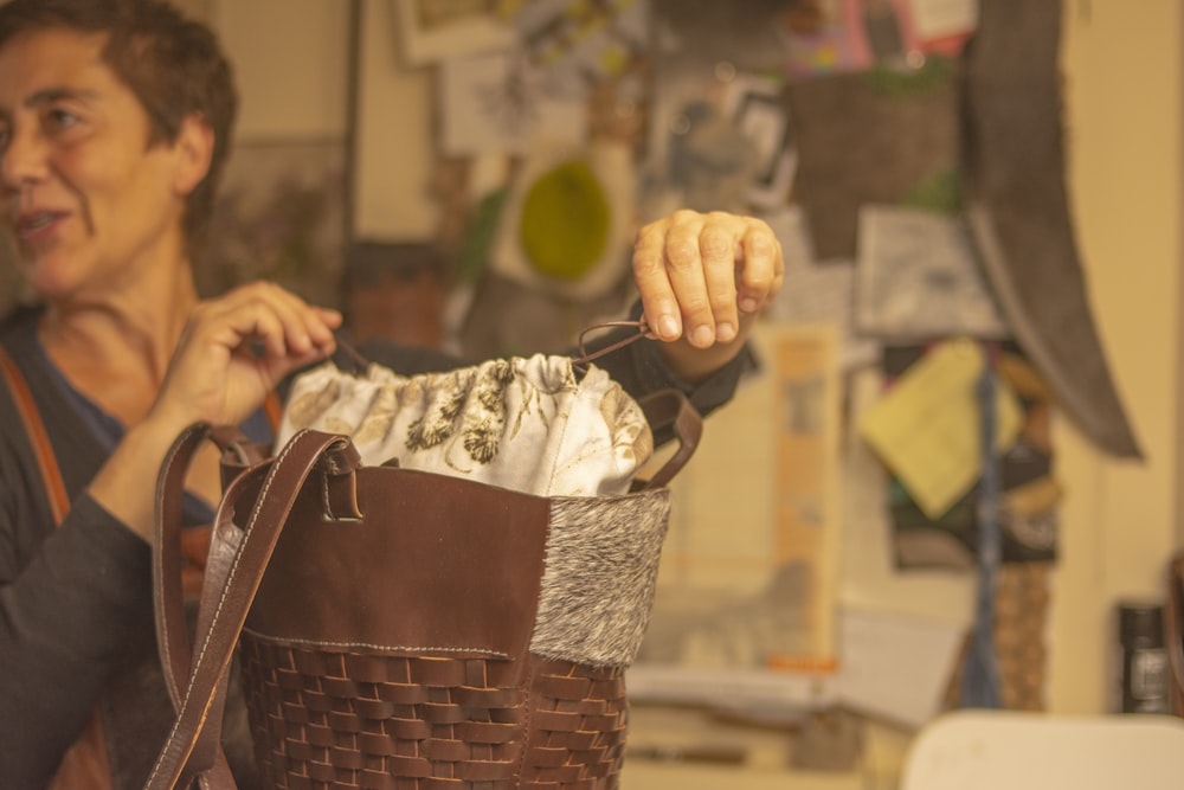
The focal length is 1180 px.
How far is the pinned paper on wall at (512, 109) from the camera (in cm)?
172.9
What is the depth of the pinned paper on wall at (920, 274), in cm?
157.8
